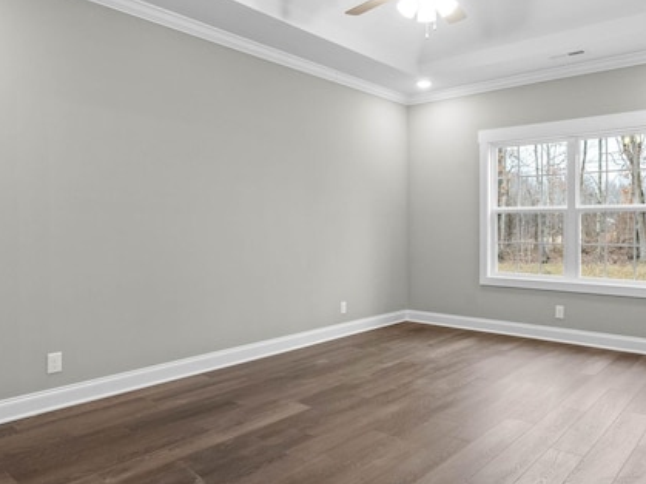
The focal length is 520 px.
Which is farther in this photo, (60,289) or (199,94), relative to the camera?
(199,94)

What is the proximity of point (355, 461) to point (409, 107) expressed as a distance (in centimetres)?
455

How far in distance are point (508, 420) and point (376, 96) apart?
3873 mm

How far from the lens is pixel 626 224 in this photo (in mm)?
4553

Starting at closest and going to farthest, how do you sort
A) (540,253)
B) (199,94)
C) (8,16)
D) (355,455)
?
(355,455) → (8,16) → (199,94) → (540,253)

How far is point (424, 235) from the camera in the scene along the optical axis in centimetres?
605

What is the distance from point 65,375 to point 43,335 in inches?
11.9

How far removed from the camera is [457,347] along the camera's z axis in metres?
4.82

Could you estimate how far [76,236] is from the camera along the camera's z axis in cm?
358

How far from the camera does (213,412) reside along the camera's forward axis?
339cm

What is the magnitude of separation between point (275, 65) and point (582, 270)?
350 cm

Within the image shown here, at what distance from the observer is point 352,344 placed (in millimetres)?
5049

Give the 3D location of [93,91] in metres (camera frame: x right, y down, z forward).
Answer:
(-1.50, -1.00, 3.63)

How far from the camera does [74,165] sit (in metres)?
3.56

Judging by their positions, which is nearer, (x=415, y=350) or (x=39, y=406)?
(x=39, y=406)

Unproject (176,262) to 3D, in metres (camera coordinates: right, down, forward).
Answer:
(-1.08, 0.15, 4.09)

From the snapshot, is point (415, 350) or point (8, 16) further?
point (415, 350)

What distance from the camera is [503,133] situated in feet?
17.3

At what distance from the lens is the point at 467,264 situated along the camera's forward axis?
5.65 m

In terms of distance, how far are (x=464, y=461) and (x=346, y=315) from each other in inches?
117

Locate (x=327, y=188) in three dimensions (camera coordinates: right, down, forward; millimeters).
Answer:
(61, -536, 5228)

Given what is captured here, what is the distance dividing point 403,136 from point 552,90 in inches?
71.0

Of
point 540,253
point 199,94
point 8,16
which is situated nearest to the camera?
point 8,16
